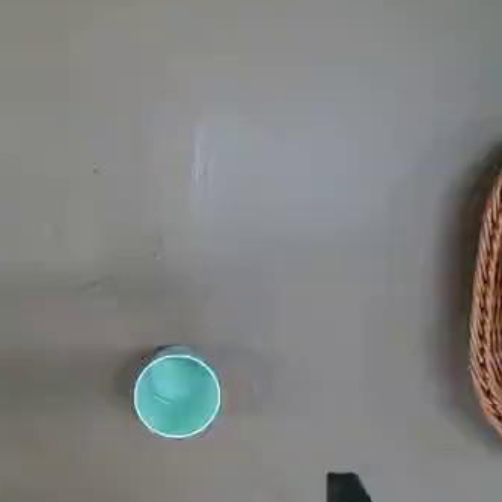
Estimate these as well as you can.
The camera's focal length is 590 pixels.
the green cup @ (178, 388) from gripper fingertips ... 43.2 centimetres.
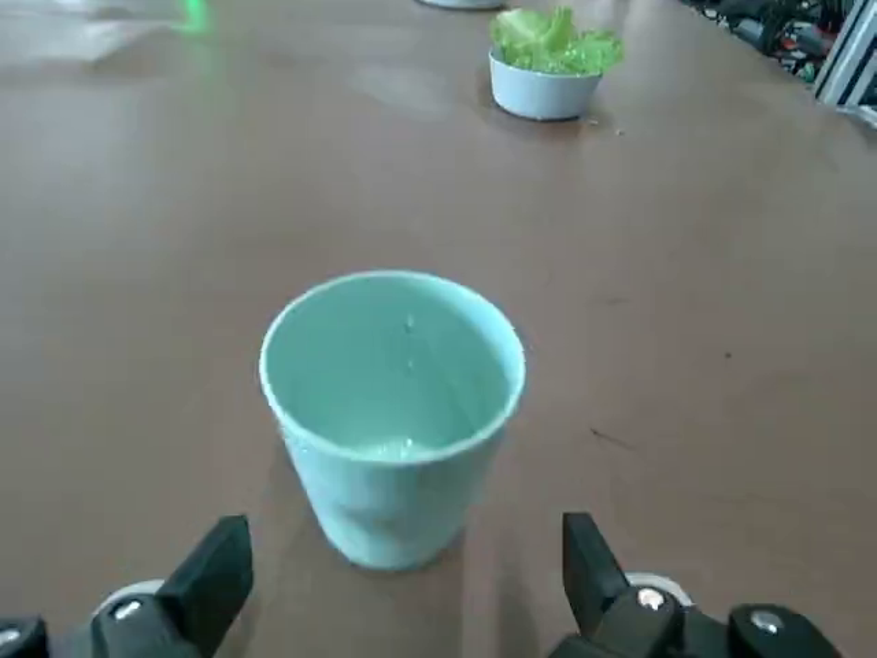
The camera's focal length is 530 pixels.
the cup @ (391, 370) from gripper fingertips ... 6.0 centimetres.
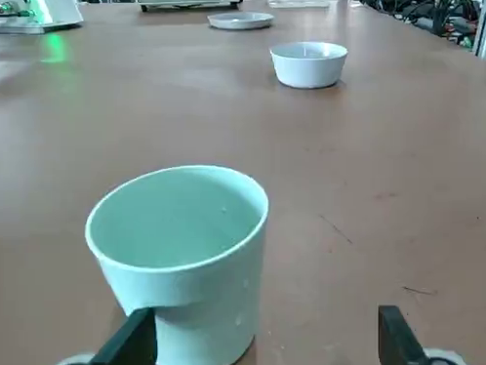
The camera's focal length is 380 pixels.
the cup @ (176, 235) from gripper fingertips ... 7.3 centimetres.
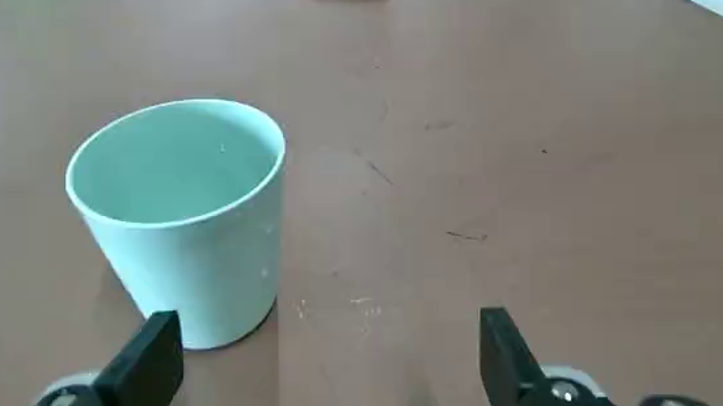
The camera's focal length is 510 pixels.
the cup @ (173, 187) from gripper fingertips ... 11.0 centimetres.
